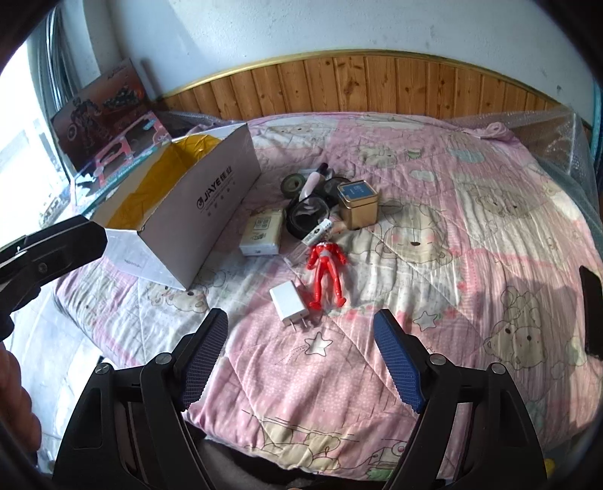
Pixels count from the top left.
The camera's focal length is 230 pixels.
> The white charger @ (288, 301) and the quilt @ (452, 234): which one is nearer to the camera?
the white charger
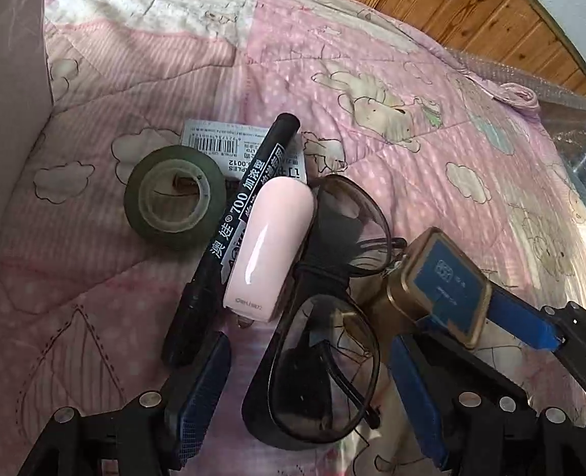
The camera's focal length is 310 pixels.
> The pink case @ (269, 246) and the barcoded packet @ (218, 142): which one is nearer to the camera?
the pink case
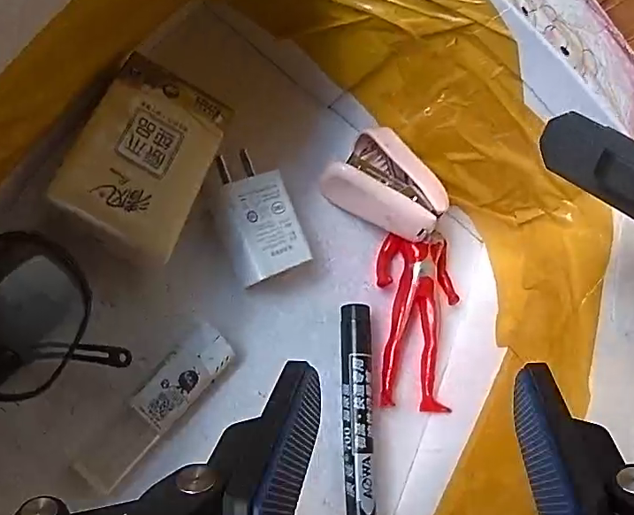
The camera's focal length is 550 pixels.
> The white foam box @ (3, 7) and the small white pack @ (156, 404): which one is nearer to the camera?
the white foam box
